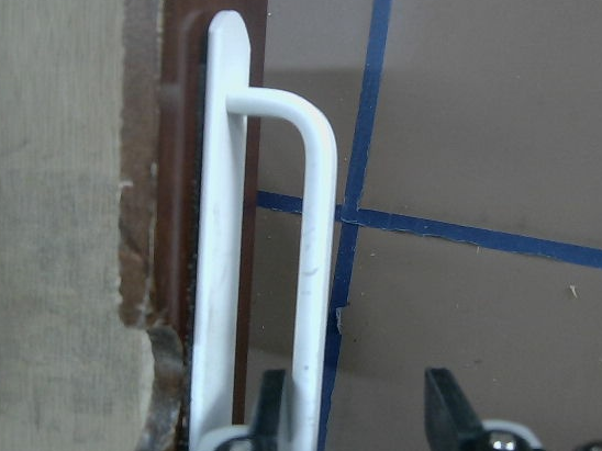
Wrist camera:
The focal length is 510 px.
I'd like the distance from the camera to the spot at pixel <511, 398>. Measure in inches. about 10.8 inches
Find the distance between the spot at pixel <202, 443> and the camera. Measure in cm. about 14.2 centimetres
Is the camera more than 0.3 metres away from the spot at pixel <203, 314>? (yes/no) no
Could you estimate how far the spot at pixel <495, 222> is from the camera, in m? about 0.269 metres
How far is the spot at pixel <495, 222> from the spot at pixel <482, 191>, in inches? about 0.7 inches
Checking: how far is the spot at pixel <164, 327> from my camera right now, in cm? about 12.8 centimetres
